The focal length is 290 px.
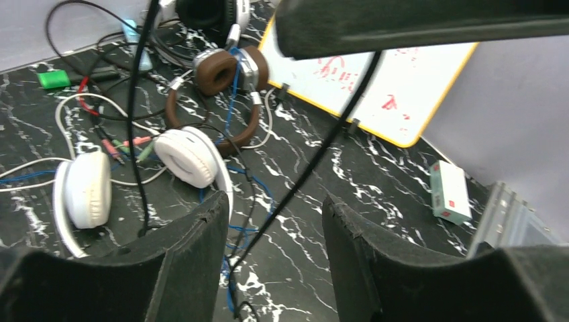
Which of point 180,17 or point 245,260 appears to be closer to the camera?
point 245,260

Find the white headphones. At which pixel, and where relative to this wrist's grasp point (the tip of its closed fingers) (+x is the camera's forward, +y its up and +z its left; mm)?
(181,157), offset (217, 25, 121)

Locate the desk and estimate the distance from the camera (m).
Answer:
(376, 194), 0.522 m

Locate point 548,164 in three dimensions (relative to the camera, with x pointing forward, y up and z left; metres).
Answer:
(0.571, 0.000, -0.537)

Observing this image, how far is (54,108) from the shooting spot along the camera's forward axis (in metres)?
0.413

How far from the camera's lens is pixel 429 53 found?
518 millimetres

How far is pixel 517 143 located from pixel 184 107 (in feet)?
2.147

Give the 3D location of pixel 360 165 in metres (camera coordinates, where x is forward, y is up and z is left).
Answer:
(0.546, -0.003, -0.153)

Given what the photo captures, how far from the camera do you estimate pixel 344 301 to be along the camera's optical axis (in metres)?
0.093

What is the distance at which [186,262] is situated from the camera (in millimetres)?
77

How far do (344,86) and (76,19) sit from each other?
1.526 feet

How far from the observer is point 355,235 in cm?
8.8

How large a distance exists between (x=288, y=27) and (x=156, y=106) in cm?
45.4

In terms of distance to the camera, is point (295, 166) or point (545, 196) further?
point (545, 196)

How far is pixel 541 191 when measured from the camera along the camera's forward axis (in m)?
0.604

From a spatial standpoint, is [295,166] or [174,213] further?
[295,166]

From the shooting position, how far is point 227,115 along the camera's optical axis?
0.505 metres

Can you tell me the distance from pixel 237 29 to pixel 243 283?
0.448 metres

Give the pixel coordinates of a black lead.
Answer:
(297,188)

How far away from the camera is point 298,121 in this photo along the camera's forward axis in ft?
1.818
